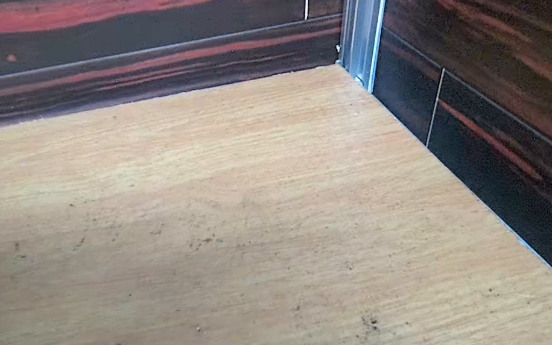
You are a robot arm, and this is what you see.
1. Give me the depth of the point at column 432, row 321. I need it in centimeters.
23.3
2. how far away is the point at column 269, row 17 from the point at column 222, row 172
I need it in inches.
7.8
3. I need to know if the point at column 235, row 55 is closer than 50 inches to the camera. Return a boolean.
True
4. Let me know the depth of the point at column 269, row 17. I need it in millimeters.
454
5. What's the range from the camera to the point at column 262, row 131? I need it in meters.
0.387
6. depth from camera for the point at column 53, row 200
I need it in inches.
12.0
